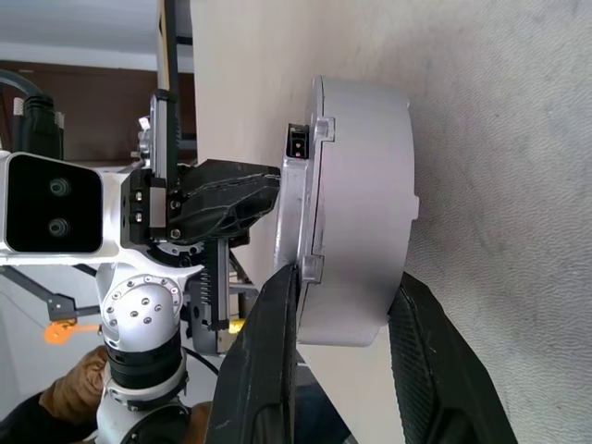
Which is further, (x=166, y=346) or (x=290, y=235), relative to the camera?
(x=166, y=346)

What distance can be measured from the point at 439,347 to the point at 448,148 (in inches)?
2.89

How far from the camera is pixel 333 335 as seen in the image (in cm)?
9.5

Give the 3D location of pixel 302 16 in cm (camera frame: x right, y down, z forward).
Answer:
(0.6, -12.5, 22.2)

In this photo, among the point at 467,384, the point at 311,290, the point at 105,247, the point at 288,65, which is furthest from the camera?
the point at 288,65

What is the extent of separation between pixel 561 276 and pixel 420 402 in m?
0.053

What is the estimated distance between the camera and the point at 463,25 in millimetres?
112

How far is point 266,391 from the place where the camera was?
0.198 feet

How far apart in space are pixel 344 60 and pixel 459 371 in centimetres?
15.6

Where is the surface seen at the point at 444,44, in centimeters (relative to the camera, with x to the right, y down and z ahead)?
(5.0, -5.8, 12.0)

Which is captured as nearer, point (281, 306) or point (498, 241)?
point (281, 306)

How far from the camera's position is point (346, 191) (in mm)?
83

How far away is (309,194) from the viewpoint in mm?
84

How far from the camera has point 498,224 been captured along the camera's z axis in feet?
0.346

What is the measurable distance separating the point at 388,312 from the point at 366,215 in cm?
2.6

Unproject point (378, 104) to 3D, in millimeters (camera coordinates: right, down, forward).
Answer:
(22, -30, 94)

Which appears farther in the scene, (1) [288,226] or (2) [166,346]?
(2) [166,346]

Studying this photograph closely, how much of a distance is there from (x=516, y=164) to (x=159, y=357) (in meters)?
0.266

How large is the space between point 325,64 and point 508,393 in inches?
6.75

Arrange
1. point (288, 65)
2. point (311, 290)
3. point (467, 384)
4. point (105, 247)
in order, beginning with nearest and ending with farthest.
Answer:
point (467, 384)
point (311, 290)
point (105, 247)
point (288, 65)

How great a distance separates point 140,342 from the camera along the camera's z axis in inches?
10.30

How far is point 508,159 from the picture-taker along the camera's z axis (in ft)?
0.332

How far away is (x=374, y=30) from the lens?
15.5 centimetres
